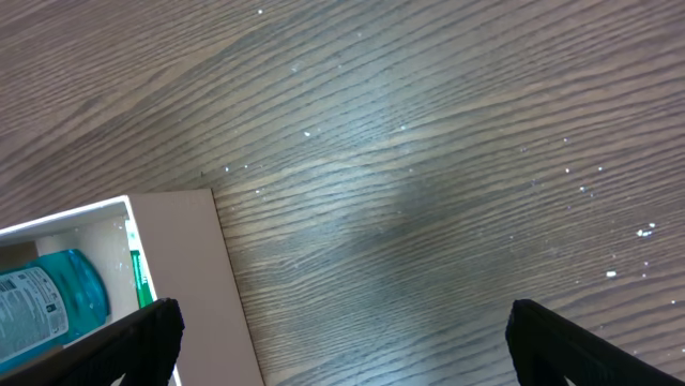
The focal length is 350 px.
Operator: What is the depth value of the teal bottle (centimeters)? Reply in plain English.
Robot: The teal bottle appears at a camera distance of 27.2 centimetres.
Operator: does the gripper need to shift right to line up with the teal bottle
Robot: No
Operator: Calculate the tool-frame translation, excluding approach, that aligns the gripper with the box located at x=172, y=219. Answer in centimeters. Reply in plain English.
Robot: The alignment correction needed for the box located at x=172, y=219 in gripper coordinates is 11.5 centimetres left and 4.4 centimetres down.
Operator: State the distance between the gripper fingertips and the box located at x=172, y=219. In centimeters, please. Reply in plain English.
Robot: The box lies roughly 18.2 centimetres from the fingertips.
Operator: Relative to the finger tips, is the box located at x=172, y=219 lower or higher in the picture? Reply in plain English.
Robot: In the picture, the box located at x=172, y=219 appears higher than the finger tips.
